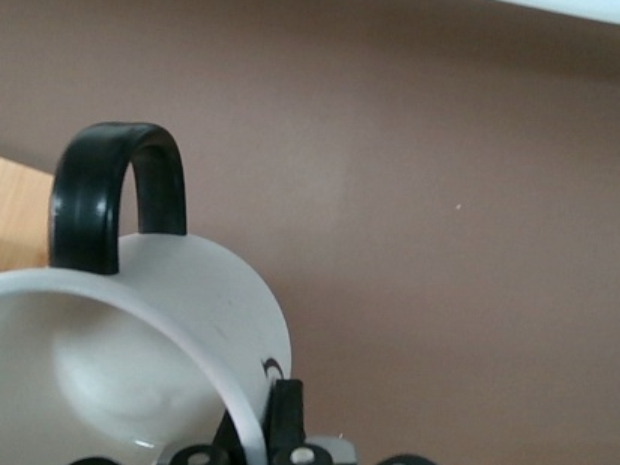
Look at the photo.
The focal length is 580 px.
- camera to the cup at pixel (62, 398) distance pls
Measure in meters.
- Depth: 0.186 m.
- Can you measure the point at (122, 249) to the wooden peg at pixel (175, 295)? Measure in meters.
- This photo doesn't show any wooden peg.
